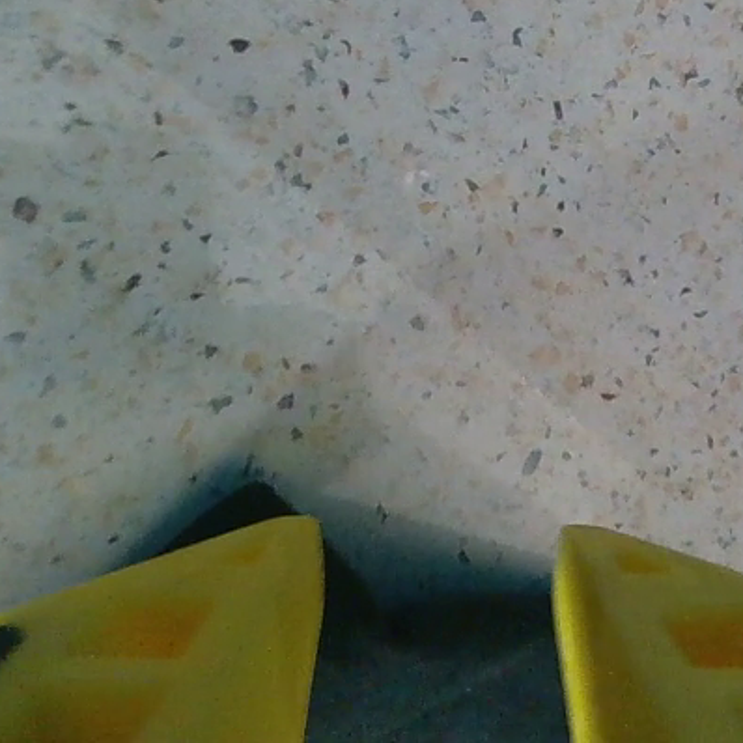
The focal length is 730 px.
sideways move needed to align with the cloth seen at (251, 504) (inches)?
left: 1.2
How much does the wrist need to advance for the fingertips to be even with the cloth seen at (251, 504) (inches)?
1.0
